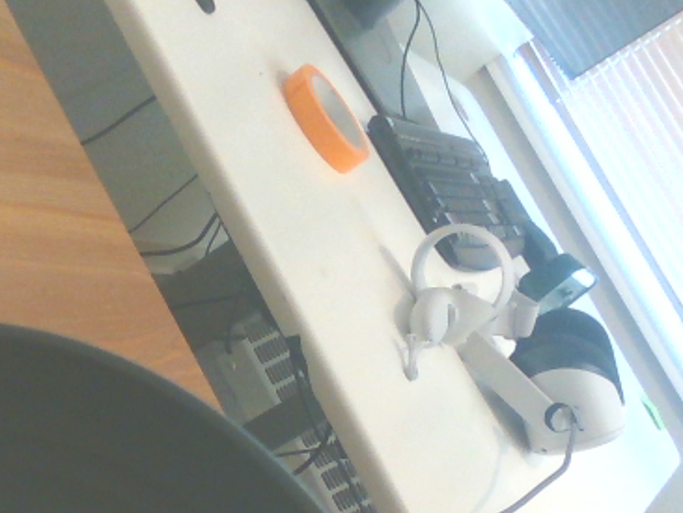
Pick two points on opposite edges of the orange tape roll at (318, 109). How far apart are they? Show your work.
True size ≈ 10.3 cm
Edge pixels: (295, 73), (356, 165)
Apparent size = √((356 - 295)² + (165 - 73)²) = 110 px
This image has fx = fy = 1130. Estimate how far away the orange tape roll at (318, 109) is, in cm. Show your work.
Distance from the camera = focal length × true size / apparent size = 1130 × 10.3 / 110 = 105.8 cm
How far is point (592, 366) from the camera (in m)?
1.127
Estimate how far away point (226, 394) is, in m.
2.652
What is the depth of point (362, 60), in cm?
140.1
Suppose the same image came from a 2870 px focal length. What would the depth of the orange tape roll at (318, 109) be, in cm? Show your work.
Distance from the camera = focal length × true size / apparent size = 2870 × 10.3 / 110 = 268.7 cm
